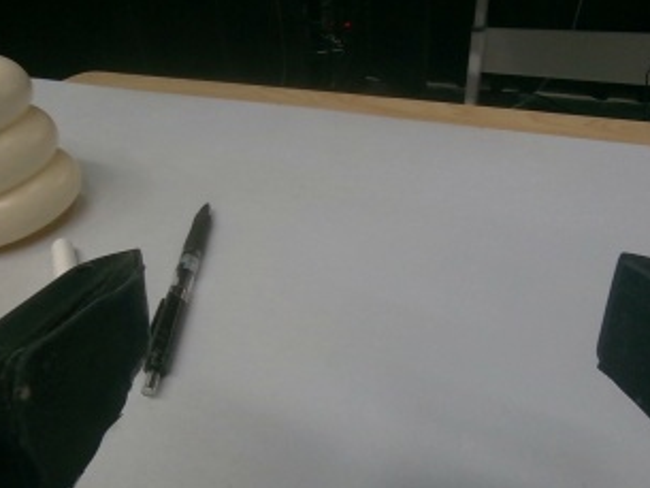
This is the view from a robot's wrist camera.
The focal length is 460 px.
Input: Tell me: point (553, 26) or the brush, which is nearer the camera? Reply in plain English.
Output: I can't see the brush here.
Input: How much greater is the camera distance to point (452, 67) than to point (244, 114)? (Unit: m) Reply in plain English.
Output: Point (452, 67) is 1.373 m farther back.
